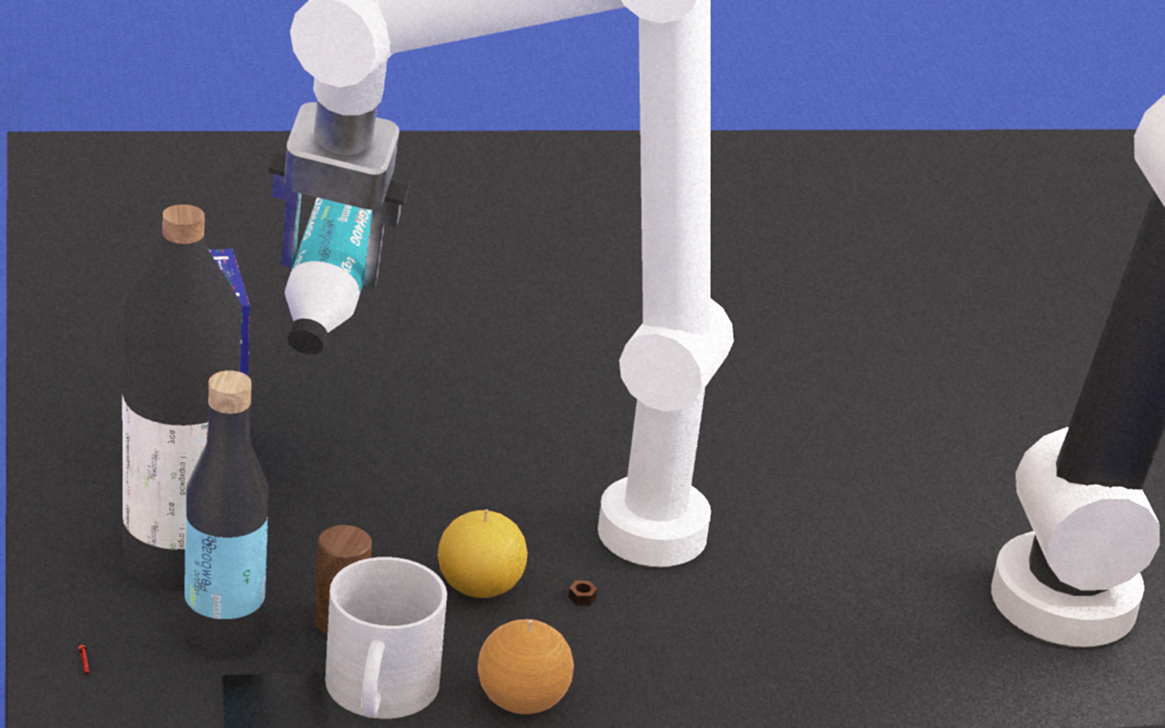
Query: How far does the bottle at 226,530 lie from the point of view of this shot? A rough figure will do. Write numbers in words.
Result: Six feet.
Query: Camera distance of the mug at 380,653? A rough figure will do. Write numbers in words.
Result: Six feet.
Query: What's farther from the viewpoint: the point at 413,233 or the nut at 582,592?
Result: The point at 413,233.
